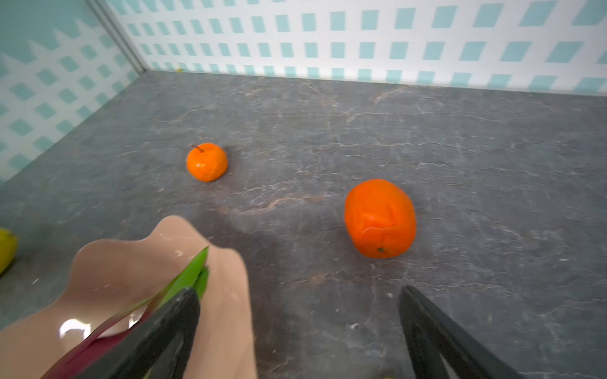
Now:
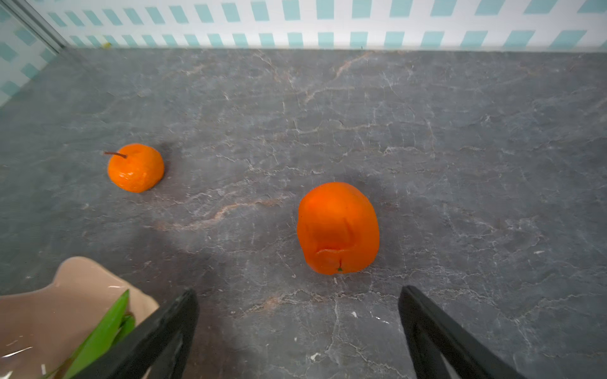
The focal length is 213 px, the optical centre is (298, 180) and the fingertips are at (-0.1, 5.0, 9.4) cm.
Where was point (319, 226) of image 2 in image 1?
[366, 210]
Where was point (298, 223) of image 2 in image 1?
[346, 212]
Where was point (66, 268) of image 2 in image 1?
[163, 224]
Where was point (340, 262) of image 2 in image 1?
[382, 242]
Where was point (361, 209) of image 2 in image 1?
[402, 202]
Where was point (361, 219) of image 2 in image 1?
[402, 209]
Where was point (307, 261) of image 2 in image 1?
[352, 242]
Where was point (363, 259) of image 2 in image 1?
[402, 244]
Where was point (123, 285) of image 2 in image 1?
[204, 243]
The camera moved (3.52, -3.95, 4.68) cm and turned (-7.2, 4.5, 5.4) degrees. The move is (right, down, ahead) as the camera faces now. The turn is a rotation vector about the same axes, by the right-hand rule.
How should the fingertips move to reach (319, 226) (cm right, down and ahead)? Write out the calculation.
In image 1: (366, 210)
Lens distortion: small
With the camera's turn undone = (366, 210) rotated by (7.2, -4.5, -5.4) degrees = (349, 177)
Disparity in y = 177 - 226 = -49 px
Pixels from centre = 177 - 180 = -3 px
Depth = (focal length * move down - pixels from centre * move ahead) / disparity = (213 * (-3.95) - (-3) * 4.68) / (-49) = (-841.35 - (-14.04)) / (-49) = -827.31 / (-49) = 16.9 cm
Right of the camera ~ 1.7 cm
Down from the camera ~ 3.4 cm
Offset = (right, down, depth) - fingertips = (1.7, 3.4, 16.9) - (-0.1, 5.0, 9.4) = (1.8, -1.6, 7.5) cm
Is that point where the fingertips would close? no
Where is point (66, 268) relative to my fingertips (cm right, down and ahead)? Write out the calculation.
In image 1: (163, 224)
Lens distortion: small
With the camera's turn undone = (163, 224) rotated by (7.2, -4.5, -5.4) degrees = (145, 212)
Disparity in x = 145 - 66 = 79 px
Pixels from centre = 145 - 298 = -153 px
Depth = (focal length * move right - pixels from centre * move ahead) / disparity = (213 * 3.52 - (-153) * 4.68) / 79 = (749.76 - (-716.04)) / 79 = 1465.8 / 79 = 18.6 cm
Right of the camera ~ -20.4 cm
Down from the camera ~ 7.2 cm
Offset = (right, down, depth) - fingertips = (-20.4, 7.2, 18.6) - (-0.1, 5.0, 9.4) = (-20.3, 2.2, 9.2) cm
Is that point where the fingertips would close? no
